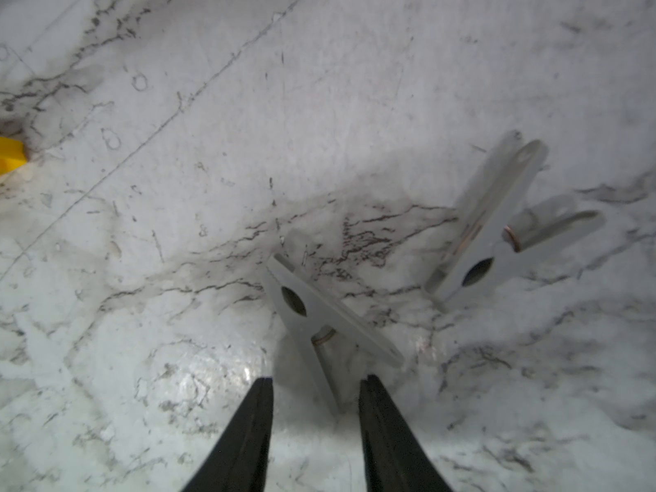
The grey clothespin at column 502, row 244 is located 7.5 cm from the end effector's fingertips.
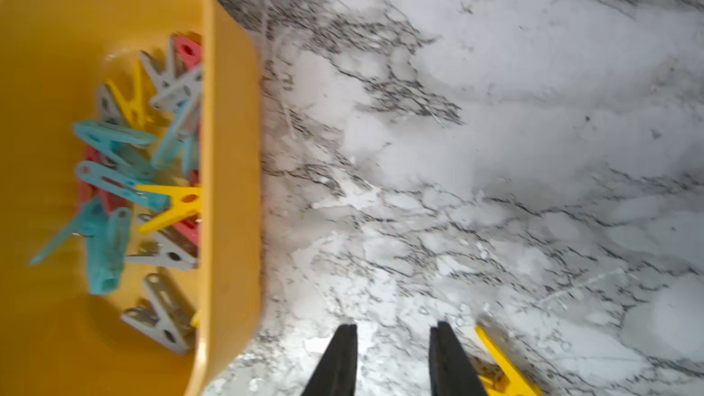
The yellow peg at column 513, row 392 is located 11.2 cm from the end effector's fingertips.
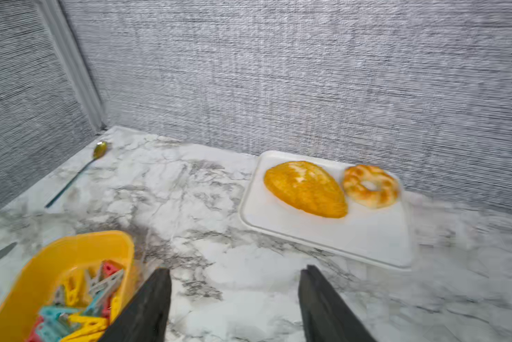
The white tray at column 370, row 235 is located 41.1 cm from the end effector's fingertips.
